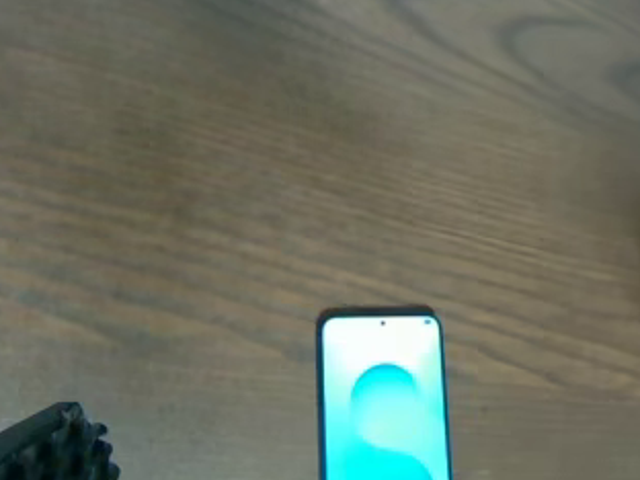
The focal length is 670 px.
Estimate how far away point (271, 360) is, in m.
0.355
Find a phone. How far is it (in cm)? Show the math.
Pixel: (382, 411)
Opposite edges: (321, 446), (448, 443)
Span in pixels = sqrt((448 - 321)^2 + (446 - 443)^2) = 127 px
Actual span ≈ 7.3 cm
Distance = focal length * actual span / span in pixels = 670 * 7.3 / 127 = 38.5 cm
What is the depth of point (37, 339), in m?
0.309
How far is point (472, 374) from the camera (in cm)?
40.6
